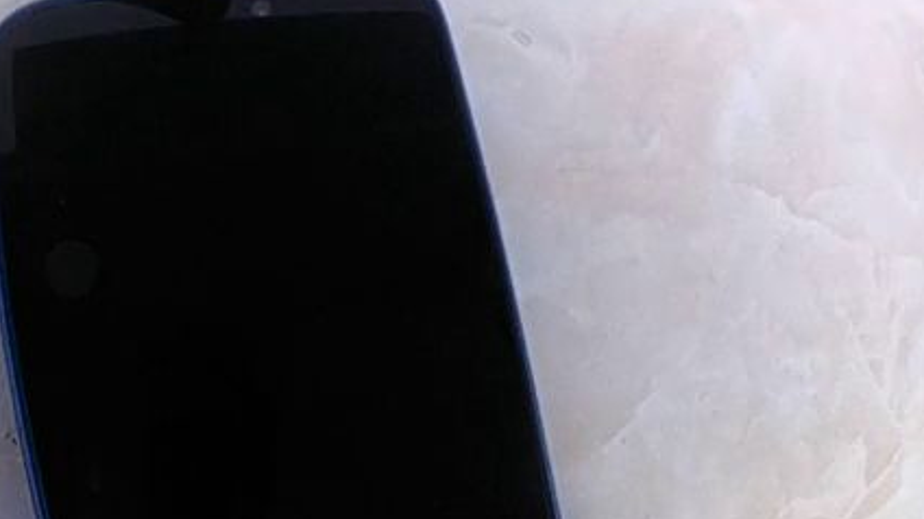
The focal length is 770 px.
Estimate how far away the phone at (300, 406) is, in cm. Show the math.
True span ≈ 7.1 cm
Edge pixels: (28, 457), (527, 364)
Span in pixels = sqrt((527 - 28)^2 + (457 - 364)^2) = 508 px
Distance = focal length * true span / span in pixels = 770 * 7.1 / 508 = 10.8 cm
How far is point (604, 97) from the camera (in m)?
0.130
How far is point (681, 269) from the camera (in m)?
0.127
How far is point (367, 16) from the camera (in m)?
0.113
